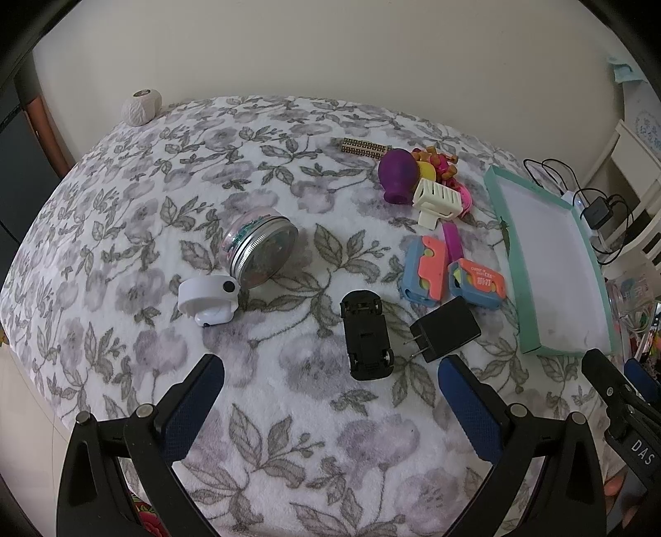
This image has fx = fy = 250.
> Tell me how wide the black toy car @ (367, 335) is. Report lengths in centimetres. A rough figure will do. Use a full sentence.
The width across the black toy car @ (367, 335) works out to 3 centimetres.
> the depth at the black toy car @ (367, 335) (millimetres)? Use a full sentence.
From the lens, the black toy car @ (367, 335) is about 194 millimetres away.
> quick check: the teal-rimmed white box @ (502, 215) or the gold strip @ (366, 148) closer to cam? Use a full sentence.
Of the gold strip @ (366, 148) and the teal-rimmed white box @ (502, 215), the one nearer the lens is the teal-rimmed white box.
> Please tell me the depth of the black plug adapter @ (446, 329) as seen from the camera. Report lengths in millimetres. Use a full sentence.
From where the picture was taken, the black plug adapter @ (446, 329) is about 194 millimetres away.
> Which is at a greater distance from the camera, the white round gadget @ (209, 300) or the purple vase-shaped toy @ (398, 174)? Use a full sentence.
Checking the white round gadget @ (209, 300) against the purple vase-shaped toy @ (398, 174), the farther from the camera turns out to be the purple vase-shaped toy.
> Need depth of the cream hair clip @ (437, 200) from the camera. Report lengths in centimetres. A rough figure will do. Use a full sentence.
The z-distance from the camera to the cream hair clip @ (437, 200) is 24 centimetres.
